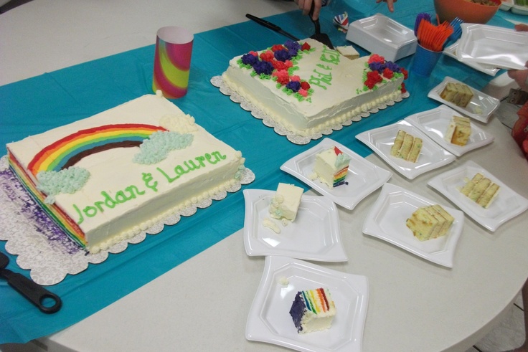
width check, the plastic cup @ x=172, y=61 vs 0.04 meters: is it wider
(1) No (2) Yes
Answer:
2
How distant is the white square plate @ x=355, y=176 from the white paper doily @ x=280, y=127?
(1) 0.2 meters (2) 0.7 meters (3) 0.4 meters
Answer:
1
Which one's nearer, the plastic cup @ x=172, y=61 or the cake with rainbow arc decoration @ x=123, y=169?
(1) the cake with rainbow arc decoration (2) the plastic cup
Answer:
1
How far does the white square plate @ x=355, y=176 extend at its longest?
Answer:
0.2 meters.
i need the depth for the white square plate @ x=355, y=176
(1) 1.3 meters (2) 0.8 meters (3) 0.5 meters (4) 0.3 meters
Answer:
1
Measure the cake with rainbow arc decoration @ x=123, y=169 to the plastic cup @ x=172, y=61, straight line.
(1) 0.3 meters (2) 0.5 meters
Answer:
1
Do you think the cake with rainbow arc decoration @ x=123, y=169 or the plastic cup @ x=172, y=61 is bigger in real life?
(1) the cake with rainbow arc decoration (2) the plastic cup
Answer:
1
